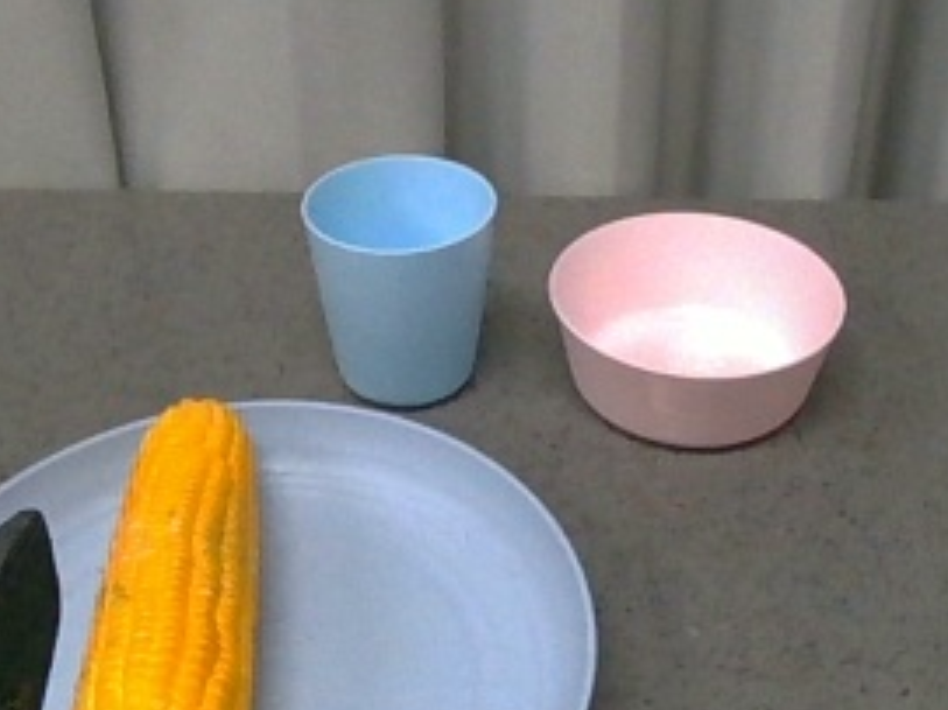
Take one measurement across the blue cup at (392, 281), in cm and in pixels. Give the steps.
Real span ≈ 6.4 cm
Endpoints: (320, 281), (484, 281)
Span in the image = 484 − 320 = 164 px
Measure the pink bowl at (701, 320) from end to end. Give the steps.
Real span ≈ 11.3 cm
Endpoints: (564, 330), (837, 330)
Span in the image = 837 − 564 = 273 px
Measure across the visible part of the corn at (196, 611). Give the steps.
Real span ≈ 4.8 cm
Endpoints: (100, 593), (258, 624)
Span in the image = √((258 − 100)² + (624 − 593)²) = 161 px
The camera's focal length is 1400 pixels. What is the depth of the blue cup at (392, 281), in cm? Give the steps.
Distance = focal length × real span ÷ span in the image = 1400 × 6.4 ÷ 164 = 54.6 cm
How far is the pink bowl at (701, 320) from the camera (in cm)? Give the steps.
Distance = focal length × real span ÷ span in the image = 1400 × 11.3 ÷ 273 = 57.9 cm
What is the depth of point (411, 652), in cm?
45.2
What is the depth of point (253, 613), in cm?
43.1
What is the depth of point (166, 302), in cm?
63.8
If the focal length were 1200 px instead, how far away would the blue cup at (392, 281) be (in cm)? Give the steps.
Distance = focal length × real span ÷ span in the image = 1200 × 6.4 ÷ 164 = 46.8 cm
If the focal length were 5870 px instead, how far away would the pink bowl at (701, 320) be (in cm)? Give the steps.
Distance = focal length × real span ÷ span in the image = 5870 × 11.3 ÷ 273 = 243.0 cm
